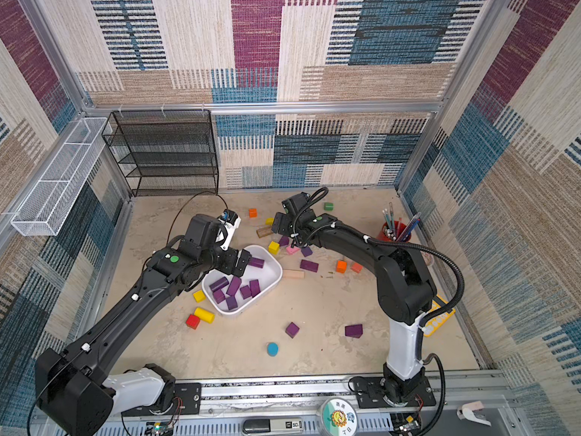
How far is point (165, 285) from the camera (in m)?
0.501
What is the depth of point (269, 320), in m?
0.891
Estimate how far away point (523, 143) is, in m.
0.694
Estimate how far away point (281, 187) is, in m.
1.278
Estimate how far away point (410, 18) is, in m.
0.777
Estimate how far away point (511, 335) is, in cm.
75.1
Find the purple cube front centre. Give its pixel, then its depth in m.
(292, 330), 0.845 m
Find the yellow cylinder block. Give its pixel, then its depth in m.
(208, 317), 0.872 m
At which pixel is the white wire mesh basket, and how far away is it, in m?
(48, 205), 0.726 m
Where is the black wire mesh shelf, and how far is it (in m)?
(146, 144), 1.080 m
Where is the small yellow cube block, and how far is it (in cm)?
(200, 297), 88.0 cm
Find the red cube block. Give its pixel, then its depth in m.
(193, 321), 0.871 m
